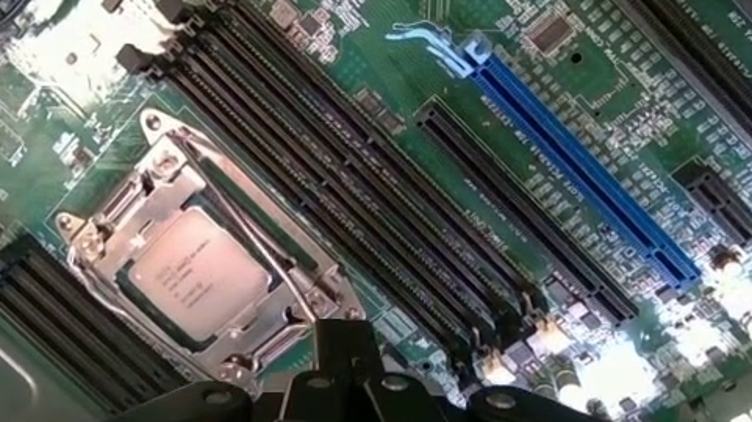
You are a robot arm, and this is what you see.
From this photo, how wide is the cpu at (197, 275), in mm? around 41 mm
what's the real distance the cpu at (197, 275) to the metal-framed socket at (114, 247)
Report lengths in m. around 0.032 m
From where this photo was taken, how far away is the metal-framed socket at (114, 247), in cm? around 21.9 cm
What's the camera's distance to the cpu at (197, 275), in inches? around 8.4 in
